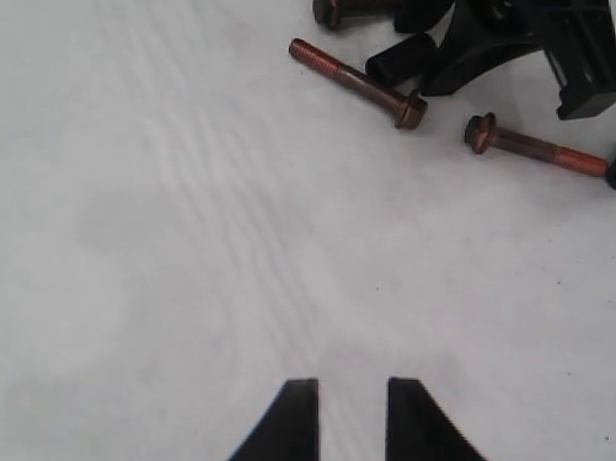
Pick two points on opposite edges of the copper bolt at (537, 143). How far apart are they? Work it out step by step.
Real span ≈ 6.3 cm
Edge pixels: (465, 130), (587, 153)
Apparent span = sqrt((587 - 465)^2 + (153 - 130)^2) = 124 px
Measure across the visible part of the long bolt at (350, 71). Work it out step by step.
Real span ≈ 6.9 cm
Edge pixels: (304, 40), (420, 119)
Apparent span = sqrt((420 - 304)^2 + (119 - 40)^2) = 140 px
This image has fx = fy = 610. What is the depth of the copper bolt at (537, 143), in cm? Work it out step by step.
Distance from the camera = focal length * real span / apparent span = 610 * 6.3 / 124 = 31.0 cm
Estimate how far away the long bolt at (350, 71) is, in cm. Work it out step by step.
Distance from the camera = focal length * real span / apparent span = 610 * 6.9 / 140 = 30.1 cm
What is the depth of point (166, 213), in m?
0.26
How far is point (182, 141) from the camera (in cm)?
27.3
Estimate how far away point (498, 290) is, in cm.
27.4
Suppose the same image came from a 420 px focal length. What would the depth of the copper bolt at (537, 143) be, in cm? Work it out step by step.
Distance from the camera = focal length * real span / apparent span = 420 * 6.3 / 124 = 21.3 cm
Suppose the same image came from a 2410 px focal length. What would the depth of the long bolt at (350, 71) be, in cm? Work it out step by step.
Distance from the camera = focal length * real span / apparent span = 2410 * 6.9 / 140 = 118.8 cm
